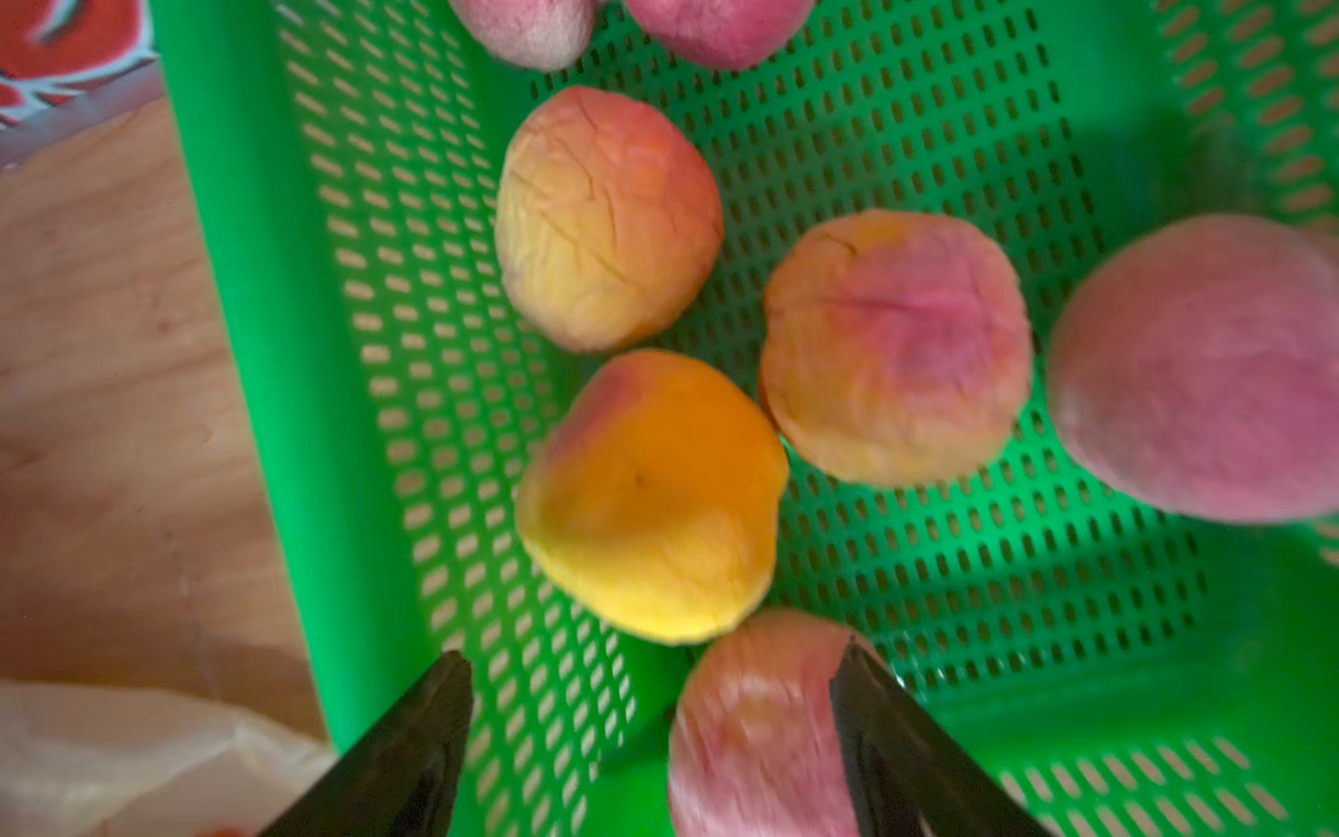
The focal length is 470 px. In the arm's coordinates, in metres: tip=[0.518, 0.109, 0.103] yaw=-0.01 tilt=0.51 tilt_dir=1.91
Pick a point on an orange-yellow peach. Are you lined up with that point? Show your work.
Orange-yellow peach: at (611, 219)
Going straight down, the gripper lands at: (671, 636)
Gap right in the picture ≈ -0.016 m
Gap up in the picture ≈ 0.095 m
Picture right, in the arm's axes = (cos(yaw), sin(yaw)) = (cos(-0.01), sin(-0.01)) = (1.000, -0.010)
Picture up, in the arm's axes = (-sin(yaw), cos(yaw)) = (0.010, 1.000)
Move = gap right * picture right + gap up * picture up = -0.016 * (1.000, -0.010) + 0.095 * (0.010, 1.000) = (-0.015, 0.095) m
Goal = tip + move = (0.518, 0.109) + (-0.015, 0.095) = (0.503, 0.204) m
Distance to move = sqrt((-0.015)^2 + 0.095^2) = 0.096 m
Lined up (within 0.02 m)? 0.096 >= 0.02, so no
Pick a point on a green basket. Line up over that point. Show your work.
Green basket: at (1113, 640)
Going straight down, the gripper lands at: (671, 636)
Gap right in the picture ≈ 0.133 m
Gap up in the picture ≈ -0.017 m
Picture right, in the arm's axes = (cos(yaw), sin(yaw)) = (cos(-0.01), sin(-0.01)) = (1.000, -0.010)
Picture up, in the arm's axes = (-sin(yaw), cos(yaw)) = (0.010, 1.000)
Move = gap right * picture right + gap up * picture up = 0.133 * (1.000, -0.010) + (-0.017) * (0.010, 1.000) = (0.133, -0.018) m
Goal = tip + move = (0.518, 0.109) + (0.133, -0.018) = (0.651, 0.091) m
Distance to move = sqrt(0.133^2 + (-0.018)^2) = 0.134 m
Lined up before the move (within 0.02 m)? 0.134 >= 0.02, so no
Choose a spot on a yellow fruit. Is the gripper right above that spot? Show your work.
Yellow fruit: at (648, 498)
Going straight down, the gripper lands at: (671, 636)
Gap right in the picture ≈ -0.005 m
Gap up in the picture ≈ 0.032 m
Picture right, in the arm's axes = (cos(yaw), sin(yaw)) = (cos(-0.01), sin(-0.01)) = (1.000, -0.010)
Picture up, in the arm's axes = (-sin(yaw), cos(yaw)) = (0.010, 1.000)
Move = gap right * picture right + gap up * picture up = -0.005 * (1.000, -0.010) + 0.032 * (0.010, 1.000) = (-0.005, 0.032) m
Goal = tip + move = (0.518, 0.109) + (-0.005, 0.032) = (0.513, 0.141) m
Distance to move = sqrt((-0.005)^2 + 0.032^2) = 0.032 m
Lined up (within 0.02 m)? 0.032 >= 0.02, so no
